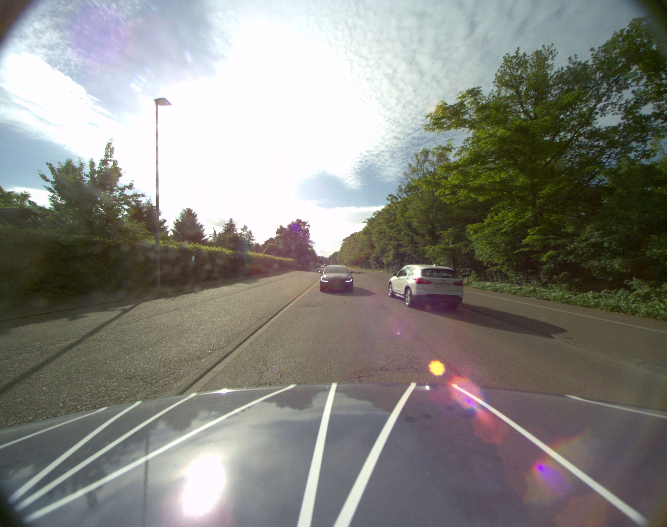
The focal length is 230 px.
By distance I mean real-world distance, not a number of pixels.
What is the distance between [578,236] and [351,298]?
10.2 meters

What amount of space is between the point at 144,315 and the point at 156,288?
4.23 m

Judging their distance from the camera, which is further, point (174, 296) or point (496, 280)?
point (496, 280)

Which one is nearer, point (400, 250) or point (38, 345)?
point (38, 345)

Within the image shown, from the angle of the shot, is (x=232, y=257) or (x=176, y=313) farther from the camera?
(x=232, y=257)

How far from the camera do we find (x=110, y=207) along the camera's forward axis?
11.4 m

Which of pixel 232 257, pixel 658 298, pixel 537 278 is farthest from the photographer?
pixel 232 257

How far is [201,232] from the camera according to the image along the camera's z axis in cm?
4946

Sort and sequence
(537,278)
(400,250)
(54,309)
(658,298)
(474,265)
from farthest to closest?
(400,250) > (474,265) > (537,278) > (658,298) > (54,309)

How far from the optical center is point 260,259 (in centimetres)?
2681

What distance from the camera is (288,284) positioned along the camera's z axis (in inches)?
688

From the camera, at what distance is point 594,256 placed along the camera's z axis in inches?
372

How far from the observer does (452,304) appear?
6.52 metres

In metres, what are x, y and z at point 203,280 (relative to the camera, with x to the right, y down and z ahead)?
(-8.60, 0.92, 15.33)

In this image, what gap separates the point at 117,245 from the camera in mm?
9449

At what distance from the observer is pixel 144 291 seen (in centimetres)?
1059

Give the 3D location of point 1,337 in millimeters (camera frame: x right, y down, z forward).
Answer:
(-6634, 1418, 4662)

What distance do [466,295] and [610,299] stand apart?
668cm

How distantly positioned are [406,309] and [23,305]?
11.9 m

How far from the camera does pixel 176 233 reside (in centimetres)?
4873

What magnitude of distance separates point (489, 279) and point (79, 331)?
21.5 meters

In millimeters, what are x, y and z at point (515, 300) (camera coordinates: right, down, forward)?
(8351, 1613, 10858)

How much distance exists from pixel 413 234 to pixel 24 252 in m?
28.1
